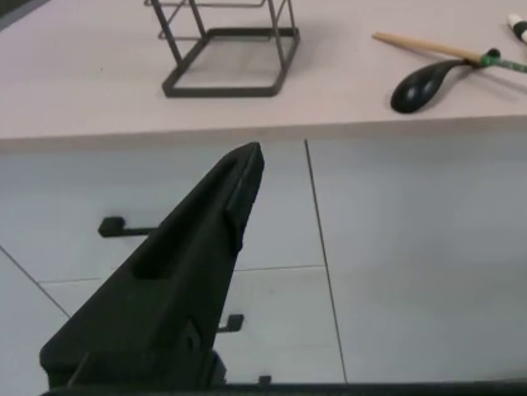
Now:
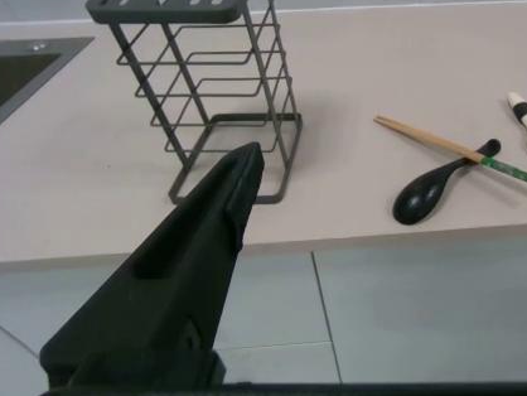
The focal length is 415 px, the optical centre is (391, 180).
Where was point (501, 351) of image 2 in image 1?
[498, 283]
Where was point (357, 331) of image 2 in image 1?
[352, 250]
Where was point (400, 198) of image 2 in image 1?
[397, 91]
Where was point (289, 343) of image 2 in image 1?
[283, 264]
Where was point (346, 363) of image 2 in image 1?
[340, 295]
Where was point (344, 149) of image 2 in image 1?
[342, 58]
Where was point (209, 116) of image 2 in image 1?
[206, 28]
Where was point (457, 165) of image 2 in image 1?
[454, 64]
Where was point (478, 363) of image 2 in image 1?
[475, 298]
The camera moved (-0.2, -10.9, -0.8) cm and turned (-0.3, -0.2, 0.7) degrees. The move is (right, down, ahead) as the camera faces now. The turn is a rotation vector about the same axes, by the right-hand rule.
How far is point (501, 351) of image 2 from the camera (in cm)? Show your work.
Same point in image 1: (498, 283)
Lens distortion: small
With the camera's turn undone = (498, 283) rotated by (0.3, 0.2, -0.7) degrees = (501, 279)
Disparity in y = 279 - 351 = -72 px
Pixels from centre = 279 - 180 = 99 px
Depth = (focal length * move down - pixels from centre * move ahead) / disparity = (415 * (-10.9) - 99 * (-0.8)) / (-72) = (-4523.5 - (-79.2)) / (-72) = -4444.3 / (-72) = 61.7 cm
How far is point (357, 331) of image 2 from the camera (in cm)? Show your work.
Same point in image 1: (352, 250)
Lens distortion: small
With the camera's turn undone = (352, 250) rotated by (0.3, 0.2, -0.7) degrees = (354, 248)
Disparity in y = 248 - 331 = -83 px
Pixels from centre = 248 - 180 = 68 px
Depth = (focal length * move down - pixels from centre * move ahead) / disparity = (415 * (-10.9) - 68 * (-0.8)) / (-83) = (-4523.5 - (-54.4)) / (-83) = -4469.1 / (-83) = 53.8 cm
